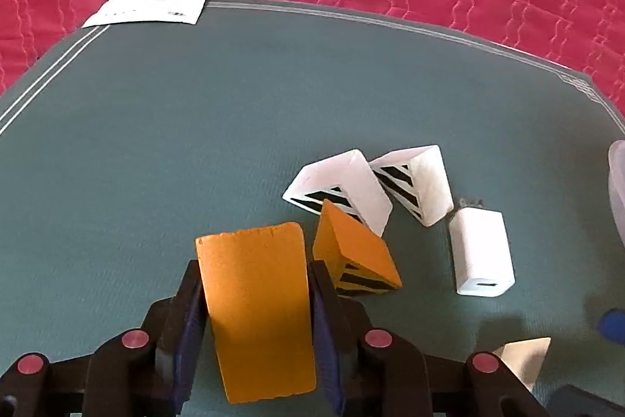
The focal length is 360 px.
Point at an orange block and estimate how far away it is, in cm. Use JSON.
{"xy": [252, 273], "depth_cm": 9.5}
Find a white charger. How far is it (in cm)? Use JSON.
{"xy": [484, 270], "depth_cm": 14.7}
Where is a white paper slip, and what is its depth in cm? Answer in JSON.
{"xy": [126, 6], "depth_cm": 40.6}
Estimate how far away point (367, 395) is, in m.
0.065
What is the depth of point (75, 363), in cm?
7.2
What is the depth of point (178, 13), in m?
0.391
